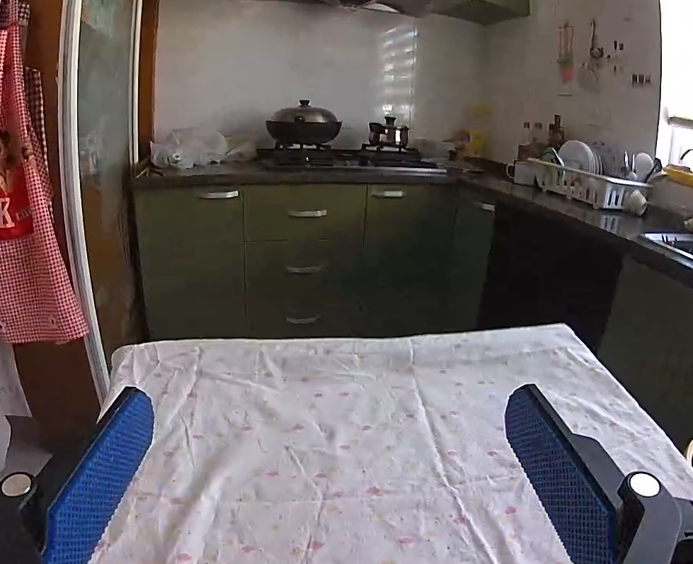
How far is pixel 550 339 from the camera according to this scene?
0.568 m

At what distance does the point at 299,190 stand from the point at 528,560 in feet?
4.736

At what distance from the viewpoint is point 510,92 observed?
1966 millimetres

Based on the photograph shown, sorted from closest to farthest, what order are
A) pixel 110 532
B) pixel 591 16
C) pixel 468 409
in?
pixel 110 532 < pixel 468 409 < pixel 591 16

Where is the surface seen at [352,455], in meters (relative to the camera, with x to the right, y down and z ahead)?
(0.007, 0.161, 0.384)

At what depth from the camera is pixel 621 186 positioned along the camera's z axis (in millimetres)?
1258

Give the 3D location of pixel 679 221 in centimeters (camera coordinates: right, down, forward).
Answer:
(113.1, -19.5, 115.1)

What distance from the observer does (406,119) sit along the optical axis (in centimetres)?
209.8

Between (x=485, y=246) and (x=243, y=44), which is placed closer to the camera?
(x=485, y=246)

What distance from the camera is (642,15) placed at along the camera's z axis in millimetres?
1169

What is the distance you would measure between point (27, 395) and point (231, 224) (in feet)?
3.016

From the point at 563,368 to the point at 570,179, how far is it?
114.8 centimetres

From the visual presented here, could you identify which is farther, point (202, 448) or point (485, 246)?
point (485, 246)

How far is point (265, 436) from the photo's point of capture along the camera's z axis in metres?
0.398

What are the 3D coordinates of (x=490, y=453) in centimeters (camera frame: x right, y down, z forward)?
(14.3, 16.7, 38.9)

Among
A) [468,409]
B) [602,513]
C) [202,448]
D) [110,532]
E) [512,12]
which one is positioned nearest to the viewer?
[602,513]

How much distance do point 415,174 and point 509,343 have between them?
1220 millimetres

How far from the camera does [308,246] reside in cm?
165.0

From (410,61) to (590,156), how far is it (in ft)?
3.427

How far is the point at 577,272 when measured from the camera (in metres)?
1.128

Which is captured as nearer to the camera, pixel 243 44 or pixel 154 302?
pixel 154 302

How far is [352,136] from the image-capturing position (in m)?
2.045

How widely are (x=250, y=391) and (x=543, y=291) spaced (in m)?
1.106
